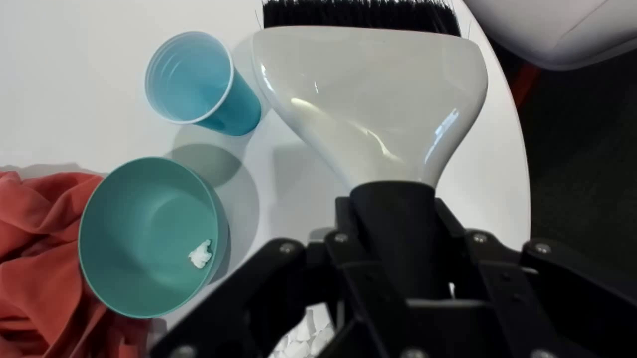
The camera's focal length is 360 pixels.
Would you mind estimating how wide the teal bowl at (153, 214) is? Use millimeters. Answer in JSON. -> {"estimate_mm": 165}
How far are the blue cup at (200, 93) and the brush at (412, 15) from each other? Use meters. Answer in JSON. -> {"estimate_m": 0.283}
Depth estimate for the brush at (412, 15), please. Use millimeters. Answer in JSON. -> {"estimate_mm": 181}
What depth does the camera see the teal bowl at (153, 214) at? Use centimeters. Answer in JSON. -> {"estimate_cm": 45.9}
